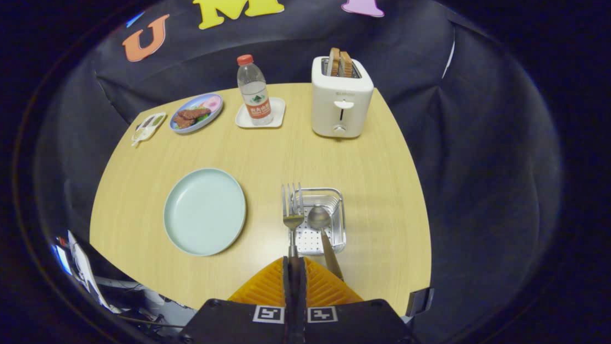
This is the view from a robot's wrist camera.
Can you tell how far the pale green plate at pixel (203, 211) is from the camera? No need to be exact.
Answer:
roughly 13 in
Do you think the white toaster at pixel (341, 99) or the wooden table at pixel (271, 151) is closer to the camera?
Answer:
the white toaster
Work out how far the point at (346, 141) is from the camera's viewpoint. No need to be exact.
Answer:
roughly 17 in
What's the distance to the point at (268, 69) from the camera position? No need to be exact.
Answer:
roughly 23 in
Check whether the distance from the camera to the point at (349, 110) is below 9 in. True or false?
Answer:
false
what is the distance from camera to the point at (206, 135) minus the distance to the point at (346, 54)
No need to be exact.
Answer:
roughly 6 in
